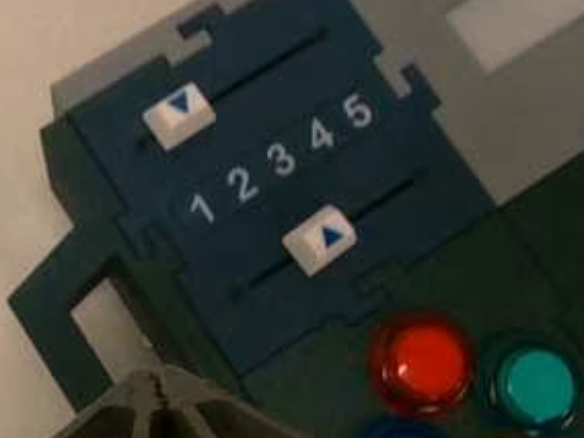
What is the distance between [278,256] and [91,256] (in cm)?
5.9

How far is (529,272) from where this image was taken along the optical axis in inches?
11.91

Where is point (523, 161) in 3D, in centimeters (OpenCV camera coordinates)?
(7.2, -1.8, 31.0)

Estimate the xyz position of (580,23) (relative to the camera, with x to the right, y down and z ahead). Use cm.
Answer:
(9.3, -6.5, 32.5)

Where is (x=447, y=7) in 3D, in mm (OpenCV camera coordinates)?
(49, -70, 317)

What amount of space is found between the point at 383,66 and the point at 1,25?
5.61 inches

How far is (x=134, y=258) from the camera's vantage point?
27.6cm

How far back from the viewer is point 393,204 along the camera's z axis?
0.975ft

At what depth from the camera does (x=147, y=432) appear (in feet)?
0.355

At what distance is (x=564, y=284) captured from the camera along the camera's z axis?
304 millimetres

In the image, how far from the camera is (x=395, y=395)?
11.04 inches

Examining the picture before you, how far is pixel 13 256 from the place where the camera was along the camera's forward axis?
1.026 ft

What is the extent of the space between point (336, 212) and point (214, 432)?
17.1 centimetres

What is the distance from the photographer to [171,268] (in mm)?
277

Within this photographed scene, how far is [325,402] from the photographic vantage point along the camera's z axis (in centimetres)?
28.0
